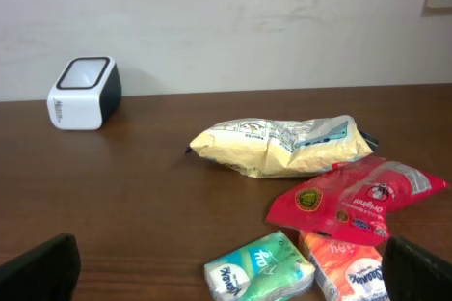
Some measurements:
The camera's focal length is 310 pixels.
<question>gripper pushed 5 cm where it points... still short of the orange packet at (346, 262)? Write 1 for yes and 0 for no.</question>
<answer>1</answer>
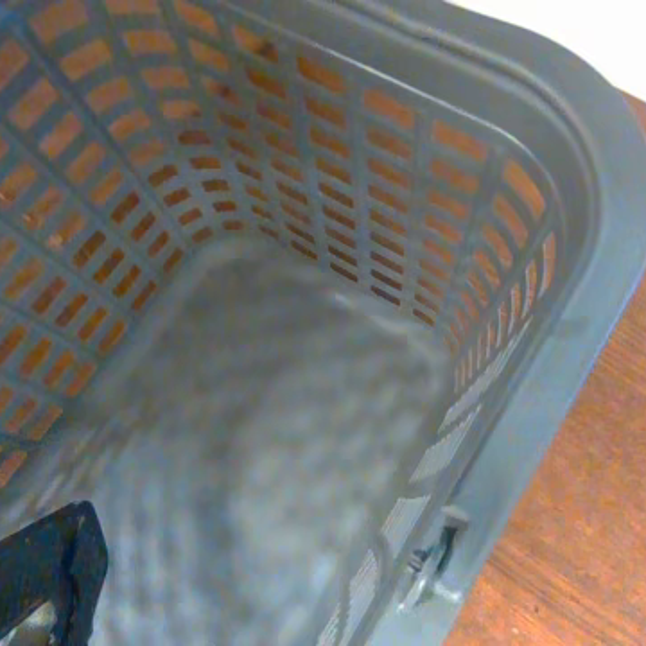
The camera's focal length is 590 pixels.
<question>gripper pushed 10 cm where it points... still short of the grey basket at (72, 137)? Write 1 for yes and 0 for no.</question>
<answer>1</answer>
